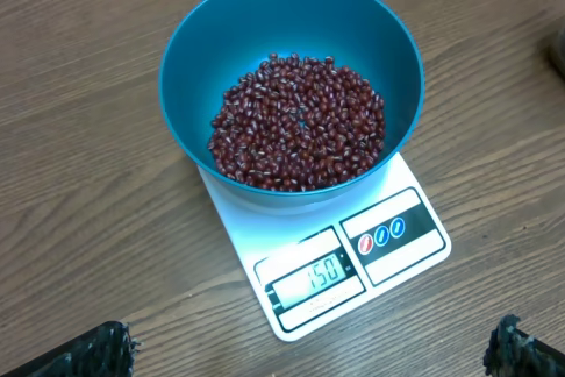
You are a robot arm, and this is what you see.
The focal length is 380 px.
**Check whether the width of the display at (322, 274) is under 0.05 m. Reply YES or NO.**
YES

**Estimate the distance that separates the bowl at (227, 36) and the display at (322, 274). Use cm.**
19.2 cm or so.

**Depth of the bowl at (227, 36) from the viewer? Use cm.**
It's 28.3 cm away.

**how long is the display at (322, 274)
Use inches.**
Roughly 2.1 in at its longest.

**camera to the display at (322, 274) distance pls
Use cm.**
28.5 cm or so.

